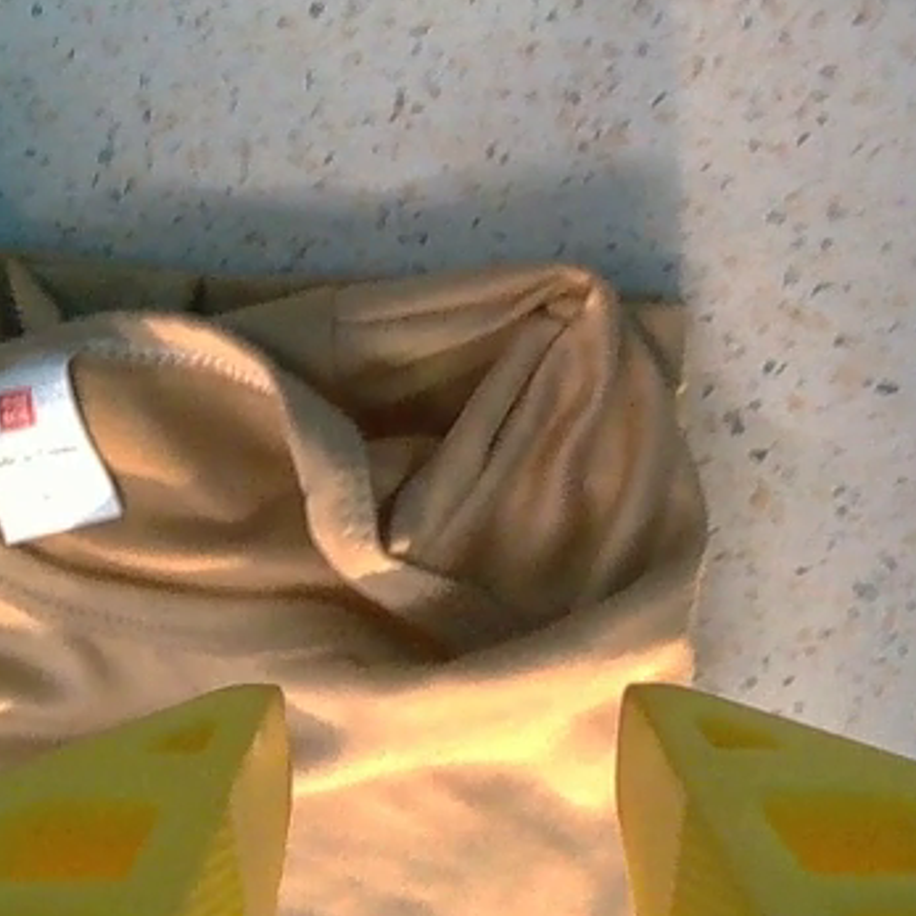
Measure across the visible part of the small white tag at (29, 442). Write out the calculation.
Real size ≈ 3.5 cm
Opposite edges: (3, 371), (62, 532)
Size in the image = √((62 − 3)² + (532 − 371)²) = 171 px
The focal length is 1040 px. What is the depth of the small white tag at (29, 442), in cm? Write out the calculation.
Depth = focal length × real size ÷ size in the image = 1040 × 3.5 ÷ 171 = 21.3 cm
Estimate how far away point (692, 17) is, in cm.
19.3
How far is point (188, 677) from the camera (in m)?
0.21
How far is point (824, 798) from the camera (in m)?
0.07
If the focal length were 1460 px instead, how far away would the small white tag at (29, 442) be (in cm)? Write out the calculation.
Depth = focal length × real size ÷ size in the image = 1460 × 3.5 ÷ 171 = 29.9 cm
